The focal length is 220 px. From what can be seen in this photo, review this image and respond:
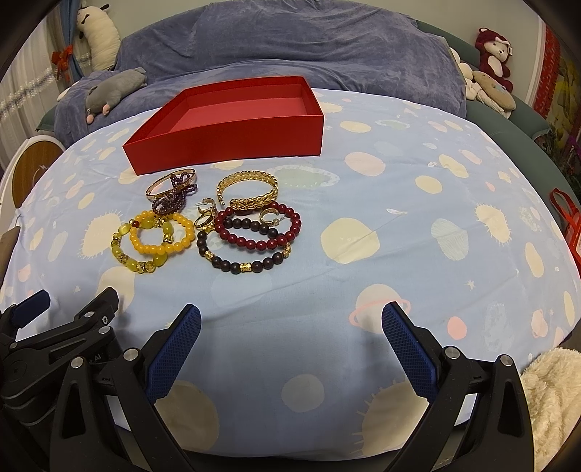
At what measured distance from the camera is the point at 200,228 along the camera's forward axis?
182 mm

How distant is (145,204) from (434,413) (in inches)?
10.65

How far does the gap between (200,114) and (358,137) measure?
0.945 feet

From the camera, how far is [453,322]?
126 mm

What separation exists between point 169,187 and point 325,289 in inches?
7.66

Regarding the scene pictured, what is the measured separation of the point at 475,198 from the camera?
0.690 feet

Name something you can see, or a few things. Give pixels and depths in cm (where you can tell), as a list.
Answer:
- pale blue planet-print cloth [381,189]: 21.0 cm
- orange bead bracelet [162,232]
- gold leaf-pattern cuff [247,189]: 21.0 cm
- dark red bead bracelet [260,226]
- open red cardboard box [232,136]: 21.3 cm

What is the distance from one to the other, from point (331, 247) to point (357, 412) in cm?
11.8

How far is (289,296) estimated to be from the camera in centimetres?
14.6

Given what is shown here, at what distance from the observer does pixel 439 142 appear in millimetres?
293

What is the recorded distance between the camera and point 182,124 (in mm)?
323

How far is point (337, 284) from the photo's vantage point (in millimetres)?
149

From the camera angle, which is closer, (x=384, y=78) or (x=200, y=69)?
(x=384, y=78)

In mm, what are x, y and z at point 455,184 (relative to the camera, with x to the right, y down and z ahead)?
(207, -75, 222)

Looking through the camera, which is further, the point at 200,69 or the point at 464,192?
the point at 200,69

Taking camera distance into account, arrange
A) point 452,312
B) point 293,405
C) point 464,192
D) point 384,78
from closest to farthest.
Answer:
point 293,405, point 452,312, point 464,192, point 384,78

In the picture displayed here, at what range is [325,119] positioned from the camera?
31.3 centimetres

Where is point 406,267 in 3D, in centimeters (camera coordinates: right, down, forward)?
(8.8, 1.7, 15.5)
